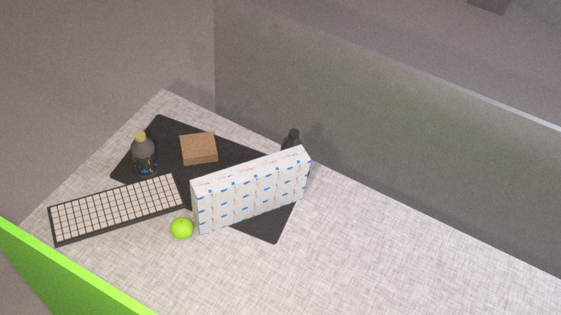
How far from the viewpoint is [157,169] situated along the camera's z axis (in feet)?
4.68

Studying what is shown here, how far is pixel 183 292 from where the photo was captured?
122.0 centimetres

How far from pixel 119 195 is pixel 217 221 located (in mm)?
296

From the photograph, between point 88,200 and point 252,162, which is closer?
point 252,162

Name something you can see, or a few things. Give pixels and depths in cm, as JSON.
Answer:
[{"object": "bottle", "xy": [144, 155], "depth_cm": 133.9}, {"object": "box", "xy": [248, 189], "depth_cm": 124.9}, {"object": "keyboard", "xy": [115, 208], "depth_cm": 132.8}]

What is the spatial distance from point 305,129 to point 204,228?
2.606 feet

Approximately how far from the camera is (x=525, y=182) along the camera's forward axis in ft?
5.29

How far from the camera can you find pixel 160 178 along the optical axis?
55.34 inches

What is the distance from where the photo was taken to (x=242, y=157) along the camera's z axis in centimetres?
150.2

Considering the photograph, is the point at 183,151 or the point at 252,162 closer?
the point at 252,162

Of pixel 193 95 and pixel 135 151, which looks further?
pixel 193 95

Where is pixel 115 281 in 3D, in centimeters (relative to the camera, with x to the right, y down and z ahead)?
(-42.1, 31.6, 122.0)

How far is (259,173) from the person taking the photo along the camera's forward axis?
1233mm

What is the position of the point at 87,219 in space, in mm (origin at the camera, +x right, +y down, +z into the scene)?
(-523, 169, 1299)

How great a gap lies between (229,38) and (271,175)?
0.78m

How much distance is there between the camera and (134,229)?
51.85 inches

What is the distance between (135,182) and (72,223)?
0.666 ft

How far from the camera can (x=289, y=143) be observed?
136.3cm
